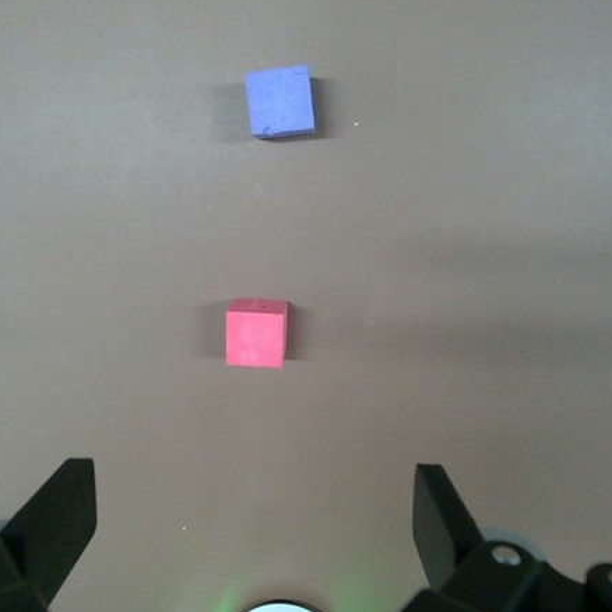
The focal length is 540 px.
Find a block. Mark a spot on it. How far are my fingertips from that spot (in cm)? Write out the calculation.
Where the fingertips would meet: at (255, 494), depth ≈ 16.4 cm
Block: at (280, 94), depth ≈ 51.2 cm
Ahead = object depth − fingertip depth = 51.2 − 16.4 = 34.8 cm
Right of the fingertips ≈ 0.2 cm
Down from the fingertips ≈ -24.7 cm
Straight-line distance = √(ahead² + right² + down²) = √(34.8² + 0.2² + (-24.7)²) = 42.7 cm
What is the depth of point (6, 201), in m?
0.61
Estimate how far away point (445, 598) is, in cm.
8.7
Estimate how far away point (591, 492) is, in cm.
64.3
